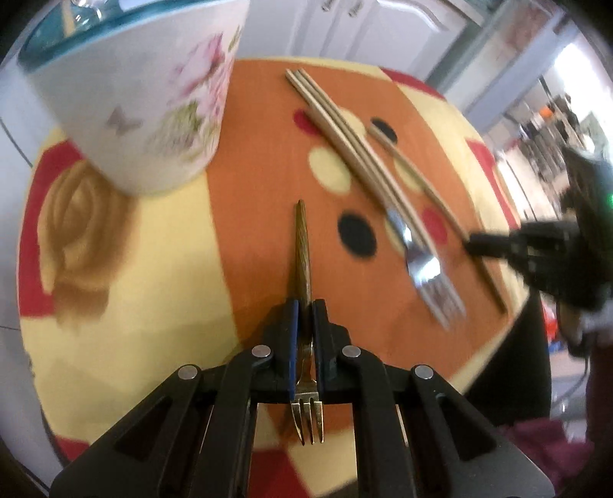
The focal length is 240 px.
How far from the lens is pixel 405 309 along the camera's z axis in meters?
0.145

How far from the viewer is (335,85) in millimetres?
213

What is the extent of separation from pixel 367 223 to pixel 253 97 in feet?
0.492

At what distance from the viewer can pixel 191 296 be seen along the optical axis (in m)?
0.115

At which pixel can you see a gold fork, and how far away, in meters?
(304, 264), 0.134 meters

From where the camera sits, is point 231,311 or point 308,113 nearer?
point 231,311

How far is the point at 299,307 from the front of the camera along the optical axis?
12.5 cm

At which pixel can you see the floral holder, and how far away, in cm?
(152, 100), 6.2 cm

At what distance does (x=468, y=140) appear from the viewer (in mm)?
263

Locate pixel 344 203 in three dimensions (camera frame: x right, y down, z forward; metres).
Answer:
(0.028, -0.033, 0.160)

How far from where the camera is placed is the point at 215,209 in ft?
0.442

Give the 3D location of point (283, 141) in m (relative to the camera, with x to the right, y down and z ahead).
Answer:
(-0.015, -0.083, 0.166)

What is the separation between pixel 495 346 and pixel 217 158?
292 mm

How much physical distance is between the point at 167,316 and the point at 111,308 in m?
0.038

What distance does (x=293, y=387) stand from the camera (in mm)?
66

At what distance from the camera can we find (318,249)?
5.64 inches

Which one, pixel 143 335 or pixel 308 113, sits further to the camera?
pixel 308 113

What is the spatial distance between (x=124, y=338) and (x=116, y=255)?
5.0cm
